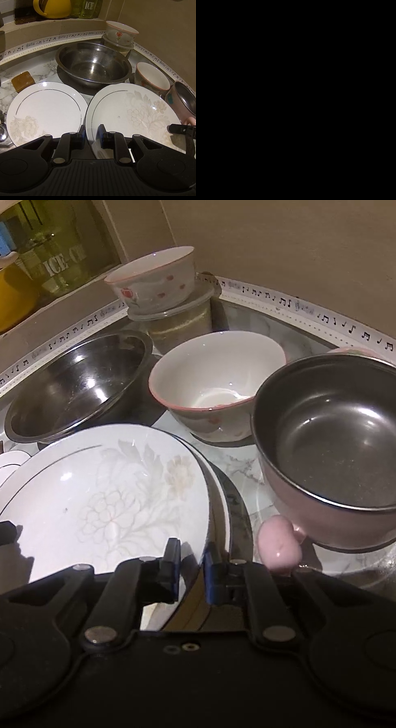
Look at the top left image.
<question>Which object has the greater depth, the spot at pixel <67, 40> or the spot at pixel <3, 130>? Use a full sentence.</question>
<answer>Comparing the spot at pixel <3, 130> and the spot at pixel <67, 40>, the more distant object is the spot at pixel <67, 40>.</answer>
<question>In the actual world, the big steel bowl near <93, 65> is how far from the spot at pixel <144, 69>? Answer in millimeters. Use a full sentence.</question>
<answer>distance from the big steel bowl near <93, 65> to the spot at pixel <144, 69> is roughly 153 millimeters</answer>
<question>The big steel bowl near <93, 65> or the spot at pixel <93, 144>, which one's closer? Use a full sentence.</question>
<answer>Of the two, the spot at pixel <93, 144> and the big steel bowl near <93, 65>, the one nearest the camera is the spot at pixel <93, 144>.</answer>
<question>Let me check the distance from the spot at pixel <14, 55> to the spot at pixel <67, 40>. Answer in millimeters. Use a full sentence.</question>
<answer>Measured in 3D, the distance from the spot at pixel <14, 55> to the spot at pixel <67, 40> is 157 millimeters.</answer>
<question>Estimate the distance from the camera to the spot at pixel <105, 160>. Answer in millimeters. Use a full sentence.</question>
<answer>The photo places the spot at pixel <105, 160> at a depth of 61 millimeters.</answer>
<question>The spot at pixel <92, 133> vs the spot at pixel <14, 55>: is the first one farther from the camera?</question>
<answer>no</answer>
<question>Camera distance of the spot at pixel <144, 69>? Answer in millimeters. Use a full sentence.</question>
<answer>Seen from the camera, the spot at pixel <144, 69> lies at a depth of 315 millimeters.</answer>
